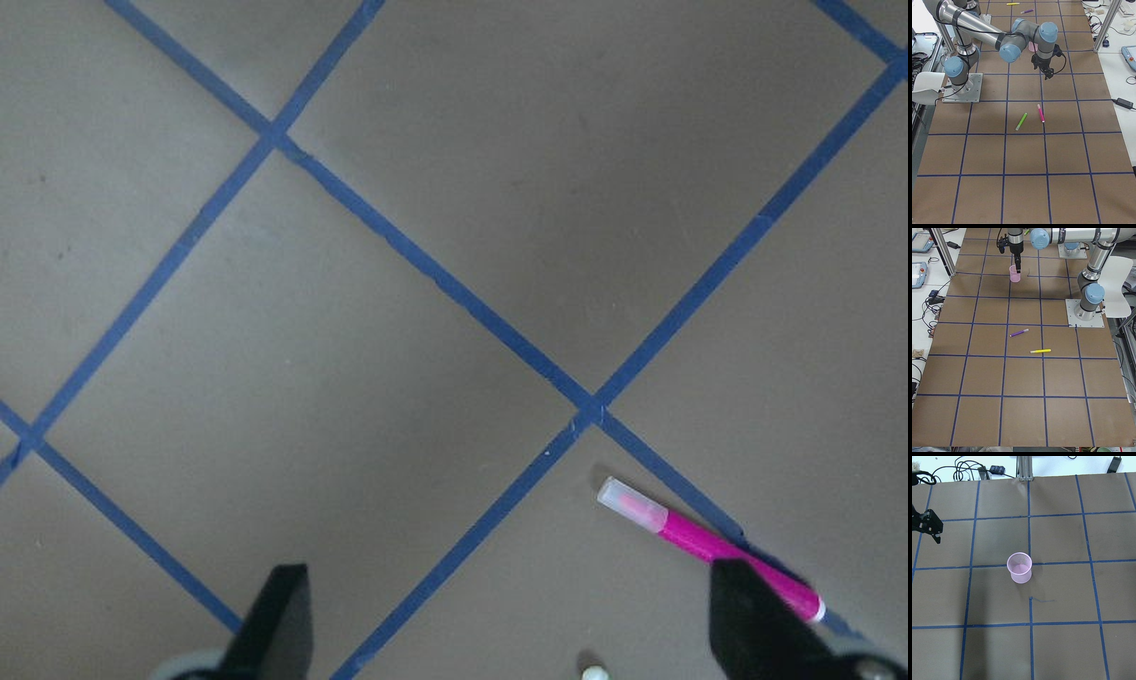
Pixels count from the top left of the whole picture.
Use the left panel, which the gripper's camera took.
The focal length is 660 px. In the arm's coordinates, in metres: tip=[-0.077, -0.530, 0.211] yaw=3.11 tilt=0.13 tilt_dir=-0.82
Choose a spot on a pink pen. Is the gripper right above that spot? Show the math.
Pink pen: pixel (709, 546)
Going straight down, the gripper lands at: (514, 434)
Gap right in the picture ≈ 0.104 m
Gap up in the picture ≈ -0.060 m
Picture right, in the arm's axes = (cos(yaw), sin(yaw)) = (cos(3.11), sin(3.11)) = (-1.000, 0.032)
Picture up, in the arm's axes = (-sin(yaw), cos(yaw)) = (-0.032, -1.000)
Move = gap right × picture right + gap up × picture up = 0.104 × (-1.000, 0.032) + (-0.060) × (-0.032, -1.000) = (-0.102, 0.063) m
New position = tip + move = (-0.077, -0.530) + (-0.102, 0.063) = (-0.179, -0.467) m
Distance to move = √((-0.102)² + 0.063²) = 0.120 m
Lined up (within 0.02 m)? 0.120 ≥ 0.02, so no
